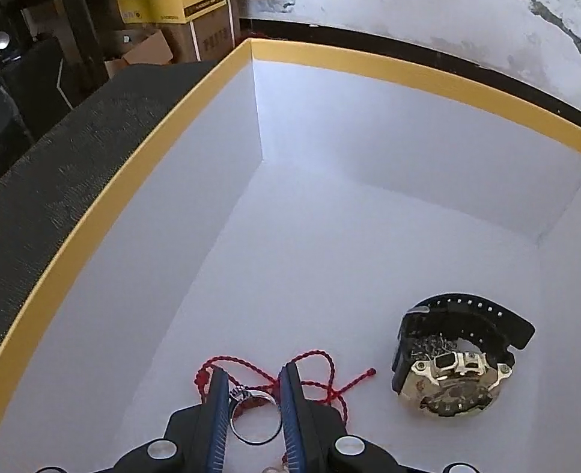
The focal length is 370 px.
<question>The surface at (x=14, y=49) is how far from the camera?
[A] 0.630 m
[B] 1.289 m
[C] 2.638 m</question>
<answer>A</answer>
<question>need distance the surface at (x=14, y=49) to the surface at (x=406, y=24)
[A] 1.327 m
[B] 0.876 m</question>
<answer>A</answer>
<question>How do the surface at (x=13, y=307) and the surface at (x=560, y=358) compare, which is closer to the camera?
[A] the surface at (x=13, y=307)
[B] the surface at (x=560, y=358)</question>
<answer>B</answer>
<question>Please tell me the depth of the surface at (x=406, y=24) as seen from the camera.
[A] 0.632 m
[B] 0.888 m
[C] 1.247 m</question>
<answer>C</answer>
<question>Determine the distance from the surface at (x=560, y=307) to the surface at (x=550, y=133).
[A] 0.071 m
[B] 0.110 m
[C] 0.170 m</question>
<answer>B</answer>
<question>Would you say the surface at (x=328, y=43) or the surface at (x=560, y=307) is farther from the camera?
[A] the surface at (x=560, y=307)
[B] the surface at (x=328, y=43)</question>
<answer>B</answer>
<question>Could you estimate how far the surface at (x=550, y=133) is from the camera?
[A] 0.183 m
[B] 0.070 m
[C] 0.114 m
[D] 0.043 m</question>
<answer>A</answer>
